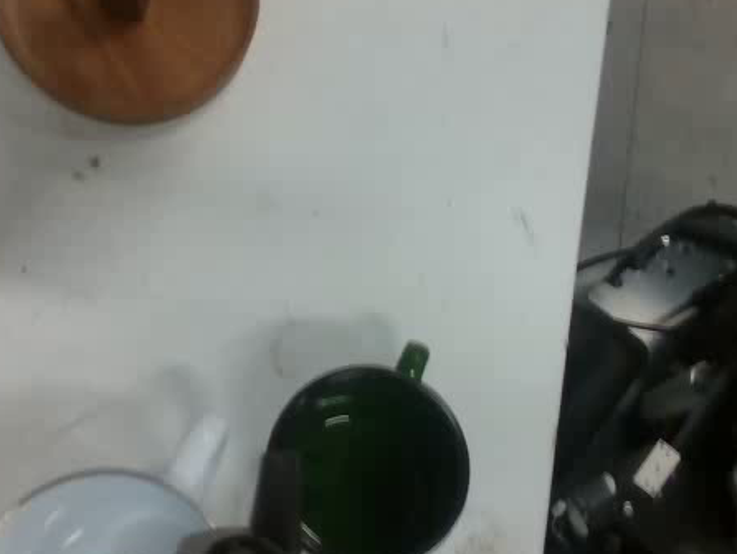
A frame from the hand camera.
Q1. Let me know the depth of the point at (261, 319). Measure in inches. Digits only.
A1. 21.4

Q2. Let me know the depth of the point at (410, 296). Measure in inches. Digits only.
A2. 22.0

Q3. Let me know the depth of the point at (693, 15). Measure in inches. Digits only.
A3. 54.3

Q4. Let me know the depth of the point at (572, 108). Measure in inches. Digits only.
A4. 23.8

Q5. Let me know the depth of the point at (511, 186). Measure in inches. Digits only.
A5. 23.0

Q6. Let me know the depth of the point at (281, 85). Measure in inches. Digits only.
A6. 23.1

